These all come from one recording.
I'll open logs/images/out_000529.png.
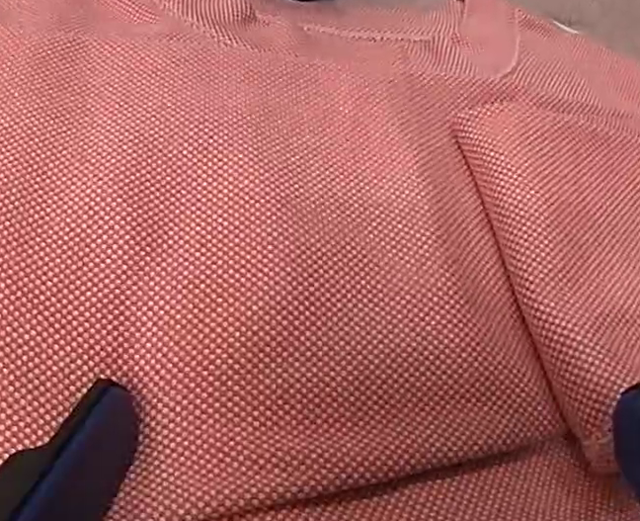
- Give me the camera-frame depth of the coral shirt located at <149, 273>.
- 0.12 m.
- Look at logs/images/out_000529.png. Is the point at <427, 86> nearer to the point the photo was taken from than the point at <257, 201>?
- Nope.
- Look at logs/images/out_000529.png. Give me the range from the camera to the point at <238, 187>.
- 0.15 m.
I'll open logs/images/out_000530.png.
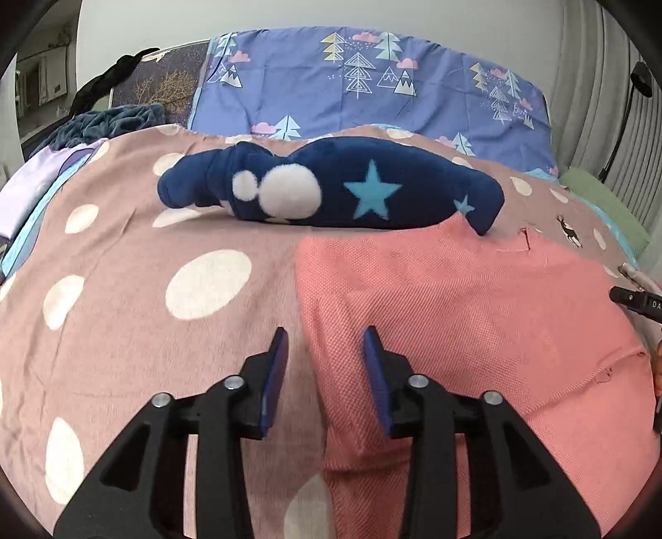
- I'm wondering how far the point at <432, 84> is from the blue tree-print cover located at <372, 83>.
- 0.23 m.
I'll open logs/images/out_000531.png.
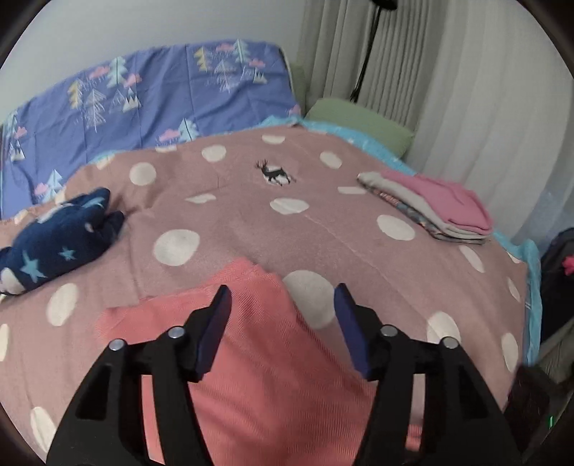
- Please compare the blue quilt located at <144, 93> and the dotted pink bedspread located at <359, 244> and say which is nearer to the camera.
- The dotted pink bedspread.
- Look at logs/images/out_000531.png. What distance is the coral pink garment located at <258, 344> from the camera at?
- 0.19 m.
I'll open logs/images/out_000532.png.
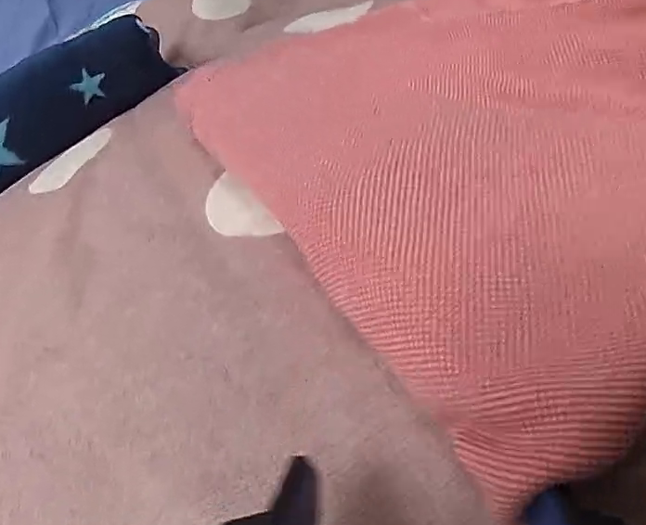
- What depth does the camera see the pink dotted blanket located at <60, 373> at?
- 0.20 m.
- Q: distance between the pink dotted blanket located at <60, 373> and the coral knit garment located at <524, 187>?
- 0.18 m.
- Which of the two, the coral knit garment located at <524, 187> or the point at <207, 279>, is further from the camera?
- The point at <207, 279>.
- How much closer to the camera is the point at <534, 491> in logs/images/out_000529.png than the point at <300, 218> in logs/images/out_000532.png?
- 0.05 m.
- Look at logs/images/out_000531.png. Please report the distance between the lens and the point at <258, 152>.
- 0.58 m.
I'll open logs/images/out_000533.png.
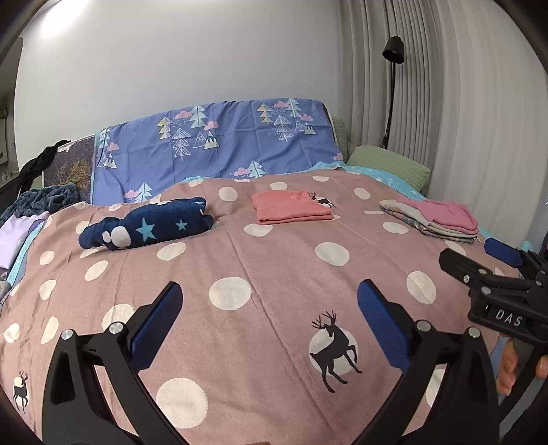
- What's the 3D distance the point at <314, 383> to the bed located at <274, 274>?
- 0.20 m.
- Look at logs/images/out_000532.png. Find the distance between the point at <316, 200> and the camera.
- 0.16 m.
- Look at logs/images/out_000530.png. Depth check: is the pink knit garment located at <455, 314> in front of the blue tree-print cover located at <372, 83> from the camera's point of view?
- Yep.
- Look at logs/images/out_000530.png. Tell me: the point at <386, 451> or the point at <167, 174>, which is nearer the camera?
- The point at <386, 451>.
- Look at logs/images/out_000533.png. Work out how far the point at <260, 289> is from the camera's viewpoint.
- 0.33 m.
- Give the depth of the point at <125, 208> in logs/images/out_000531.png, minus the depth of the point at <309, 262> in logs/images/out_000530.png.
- 0.23 m.
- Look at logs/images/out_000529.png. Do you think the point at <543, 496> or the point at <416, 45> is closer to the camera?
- The point at <543, 496>.
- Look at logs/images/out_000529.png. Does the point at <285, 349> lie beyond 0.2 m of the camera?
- Nope.
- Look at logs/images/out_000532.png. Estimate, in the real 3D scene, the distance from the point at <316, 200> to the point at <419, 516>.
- 0.09 m.
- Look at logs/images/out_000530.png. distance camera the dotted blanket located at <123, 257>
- 0.21 m.
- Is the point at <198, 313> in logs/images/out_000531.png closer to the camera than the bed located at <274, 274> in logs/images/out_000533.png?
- Yep.
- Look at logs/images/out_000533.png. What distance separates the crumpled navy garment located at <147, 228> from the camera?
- 0.45 m.
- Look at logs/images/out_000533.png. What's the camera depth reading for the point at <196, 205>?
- 0.49 m.
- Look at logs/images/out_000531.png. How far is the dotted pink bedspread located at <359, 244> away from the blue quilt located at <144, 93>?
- 0.94 m.
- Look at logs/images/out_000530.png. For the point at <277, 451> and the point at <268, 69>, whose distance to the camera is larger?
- The point at <268, 69>.
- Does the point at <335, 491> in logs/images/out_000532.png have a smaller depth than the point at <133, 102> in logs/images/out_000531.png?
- Yep.
